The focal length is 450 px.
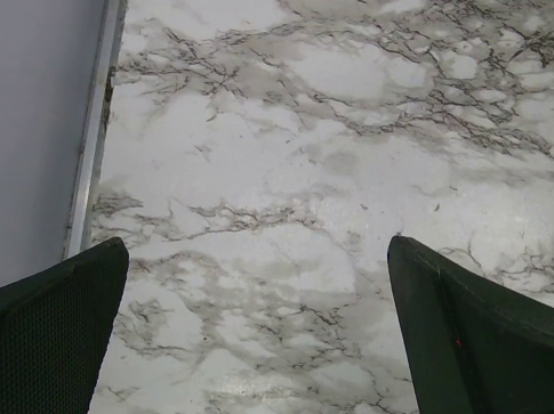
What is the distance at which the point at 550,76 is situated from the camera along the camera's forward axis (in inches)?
13.63

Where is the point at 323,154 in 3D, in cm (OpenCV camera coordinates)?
(3.7, -4.2, 35.6)

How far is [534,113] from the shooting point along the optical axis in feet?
1.128

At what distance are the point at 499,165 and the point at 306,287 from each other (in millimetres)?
176

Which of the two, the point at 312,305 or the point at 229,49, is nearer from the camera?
the point at 312,305

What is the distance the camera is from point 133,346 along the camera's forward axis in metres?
0.350

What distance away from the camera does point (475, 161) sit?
34.3cm

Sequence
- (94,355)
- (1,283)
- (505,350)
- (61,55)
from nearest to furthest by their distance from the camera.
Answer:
(505,350), (94,355), (1,283), (61,55)

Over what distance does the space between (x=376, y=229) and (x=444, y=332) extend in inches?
9.65

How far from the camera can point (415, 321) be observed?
0.122m

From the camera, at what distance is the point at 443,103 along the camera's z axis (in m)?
0.352

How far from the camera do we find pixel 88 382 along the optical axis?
120 mm

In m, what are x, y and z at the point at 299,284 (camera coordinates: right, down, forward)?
(0.018, 0.059, 0.344)

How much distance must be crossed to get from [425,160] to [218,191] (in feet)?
0.541

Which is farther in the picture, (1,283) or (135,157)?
(135,157)

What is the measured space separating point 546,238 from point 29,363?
34.7 cm

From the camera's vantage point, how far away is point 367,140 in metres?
0.354

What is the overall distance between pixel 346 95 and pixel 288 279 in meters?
0.155

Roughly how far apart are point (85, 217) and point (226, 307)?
145 millimetres

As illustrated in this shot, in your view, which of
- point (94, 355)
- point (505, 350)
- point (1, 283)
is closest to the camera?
point (505, 350)

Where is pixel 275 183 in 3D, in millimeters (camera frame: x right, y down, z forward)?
(-1, -19, 356)

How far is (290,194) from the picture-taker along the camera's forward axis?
1.162 ft
